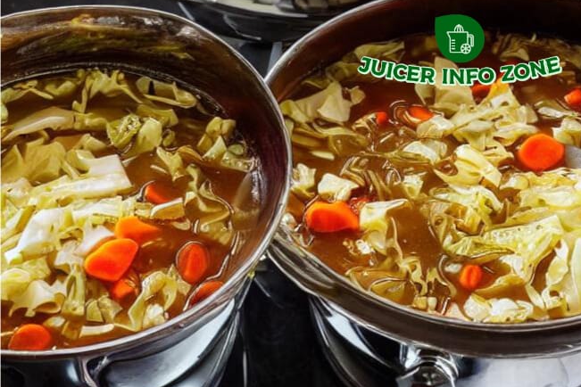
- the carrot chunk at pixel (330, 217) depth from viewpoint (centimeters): 81
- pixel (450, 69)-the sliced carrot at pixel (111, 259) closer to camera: sliced carrot at pixel (111, 259)
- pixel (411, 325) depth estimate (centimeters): 73
